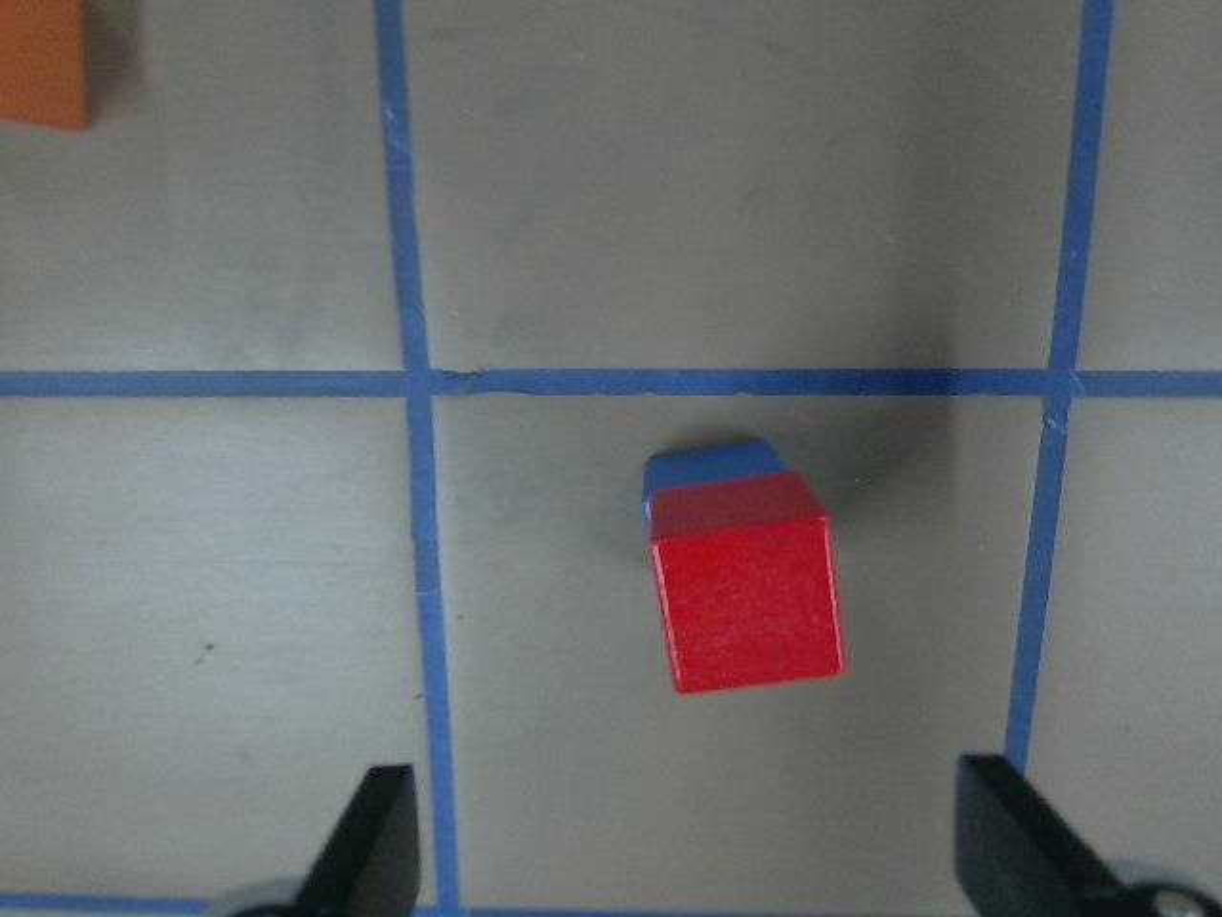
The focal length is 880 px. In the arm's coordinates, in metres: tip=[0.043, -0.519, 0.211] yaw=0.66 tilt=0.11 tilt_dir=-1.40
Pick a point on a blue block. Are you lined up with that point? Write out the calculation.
Blue block: at (749, 459)
Going straight down, the gripper lands at: (674, 607)
Error right in the image ≈ 0.027 m
Error up in the image ≈ 0.028 m
Image right, in the arm's axes = (cos(yaw), sin(yaw)) = (cos(0.66), sin(0.66)) = (0.790, 0.613)
Image up, in the arm's axes = (-sin(yaw), cos(yaw)) = (-0.613, 0.790)
Move = error right × image right + error up × image up = 0.027 × (0.790, 0.613) + 0.028 × (-0.613, 0.790) = (0.004, 0.039) m
Target = tip + move = (0.043, -0.519) + (0.004, 0.039) = (0.047, -0.480) m
Distance to move = √(0.004² + 0.039²) = 0.039 m
Lined up (within 0.02 m)? 0.039 ≥ 0.02, so no
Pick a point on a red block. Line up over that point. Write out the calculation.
Red block: at (745, 574)
Going straight down, the gripper lands at: (674, 607)
Error right in the image ≈ 0.020 m
Error up in the image ≈ 0.010 m
Image right, in the arm's axes = (cos(yaw), sin(yaw)) = (cos(0.66), sin(0.66)) = (0.790, 0.613)
Image up, in the arm's axes = (-sin(yaw), cos(yaw)) = (-0.613, 0.790)
Move = error right × image right + error up × image up = 0.020 × (0.790, 0.613) + 0.010 × (-0.613, 0.790) = (0.010, 0.020) m
Target = tip + move = (0.043, -0.519) + (0.010, 0.020) = (0.053, -0.499) m
Distance to move = √(0.010² + 0.020²) = 0.022 m
Lined up before the move (within 0.02 m)? 0.022 ≥ 0.02, so no
